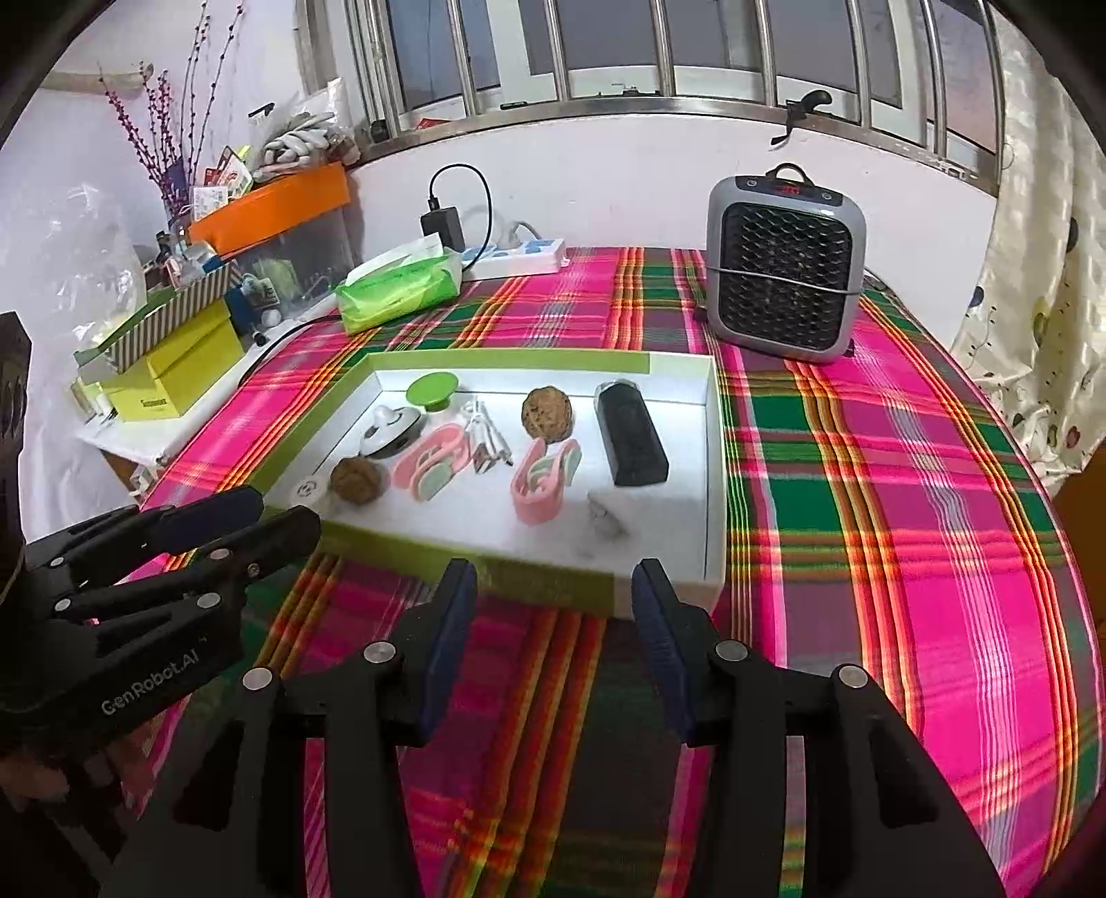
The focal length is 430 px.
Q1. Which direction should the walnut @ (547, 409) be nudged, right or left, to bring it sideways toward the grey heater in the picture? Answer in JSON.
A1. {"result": "right"}

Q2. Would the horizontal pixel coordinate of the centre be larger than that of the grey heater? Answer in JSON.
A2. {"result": "no"}

